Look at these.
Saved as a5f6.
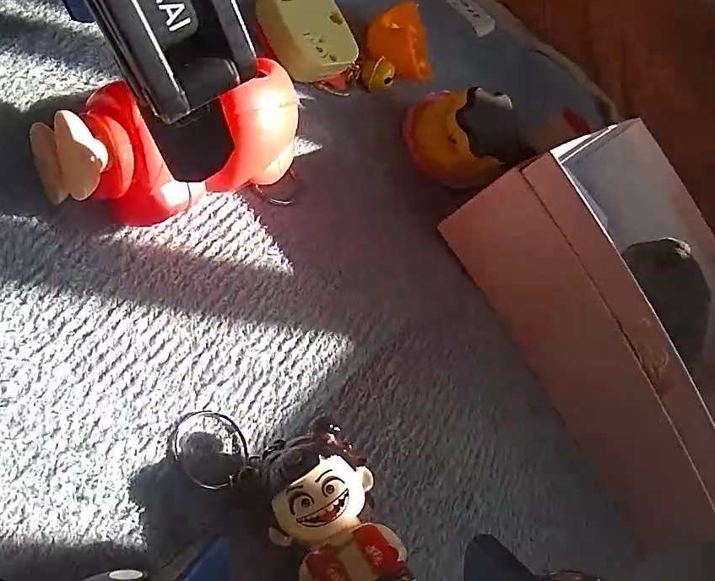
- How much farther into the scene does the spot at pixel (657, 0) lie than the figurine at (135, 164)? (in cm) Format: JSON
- {"estimate_cm": 47.6}
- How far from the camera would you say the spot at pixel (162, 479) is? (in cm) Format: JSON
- {"estimate_cm": 16.0}
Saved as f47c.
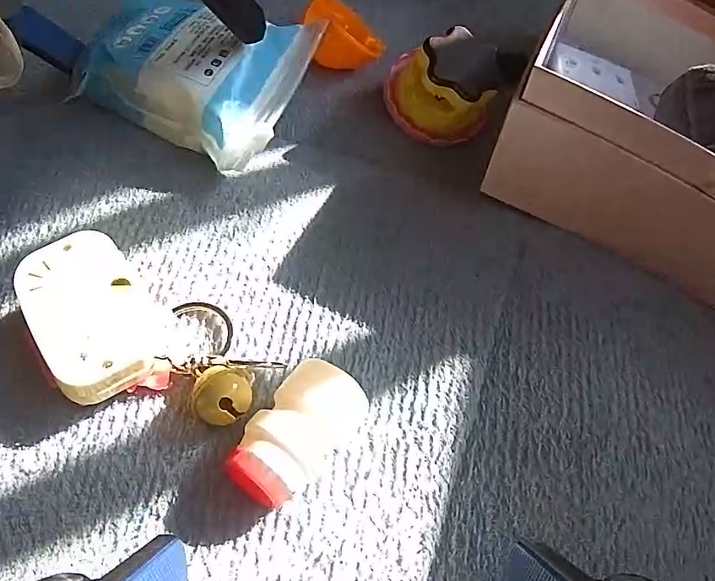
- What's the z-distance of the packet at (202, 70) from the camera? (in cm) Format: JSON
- {"estimate_cm": 24.9}
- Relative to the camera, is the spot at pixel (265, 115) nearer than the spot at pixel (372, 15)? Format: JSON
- {"estimate": true}
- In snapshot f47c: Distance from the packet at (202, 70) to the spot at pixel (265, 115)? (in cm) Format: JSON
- {"estimate_cm": 3.4}
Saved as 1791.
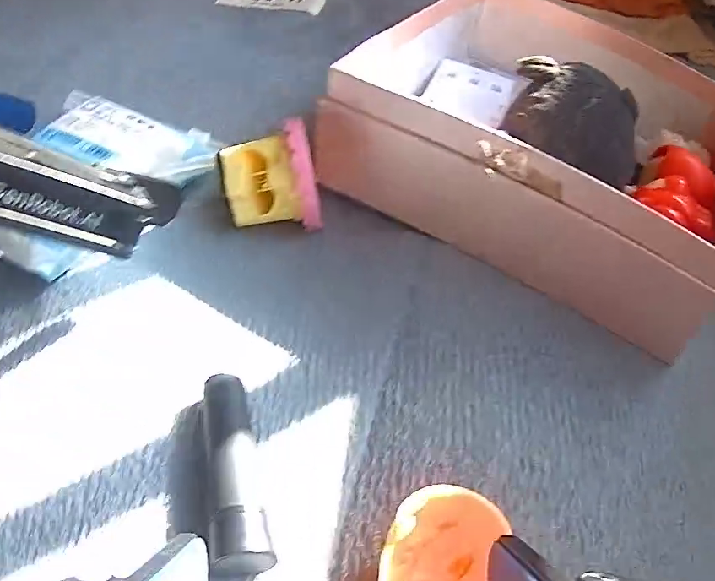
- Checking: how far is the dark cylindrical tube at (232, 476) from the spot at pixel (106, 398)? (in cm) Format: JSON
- {"estimate_cm": 6.6}
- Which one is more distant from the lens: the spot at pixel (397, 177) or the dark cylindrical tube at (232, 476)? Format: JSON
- {"estimate": "spot at pixel (397, 177)"}
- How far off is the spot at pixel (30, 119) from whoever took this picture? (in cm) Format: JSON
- {"estimate_cm": 26.2}
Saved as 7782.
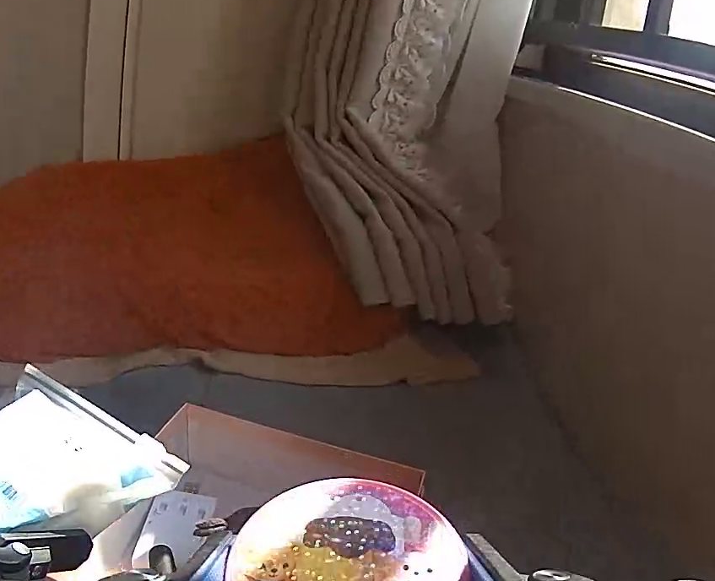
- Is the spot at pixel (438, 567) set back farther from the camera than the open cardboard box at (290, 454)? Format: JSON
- {"estimate": false}
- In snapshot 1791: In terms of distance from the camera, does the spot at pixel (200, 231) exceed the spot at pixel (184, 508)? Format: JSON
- {"estimate": true}
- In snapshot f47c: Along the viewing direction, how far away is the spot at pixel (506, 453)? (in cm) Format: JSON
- {"estimate_cm": 19.4}
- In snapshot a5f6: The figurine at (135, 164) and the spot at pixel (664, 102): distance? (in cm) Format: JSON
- {"estimate_cm": 55.7}
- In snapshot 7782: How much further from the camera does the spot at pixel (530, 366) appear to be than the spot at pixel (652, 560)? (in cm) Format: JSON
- {"estimate_cm": 24.2}
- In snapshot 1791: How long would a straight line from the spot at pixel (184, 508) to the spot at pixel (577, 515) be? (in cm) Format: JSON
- {"estimate_cm": 14.0}
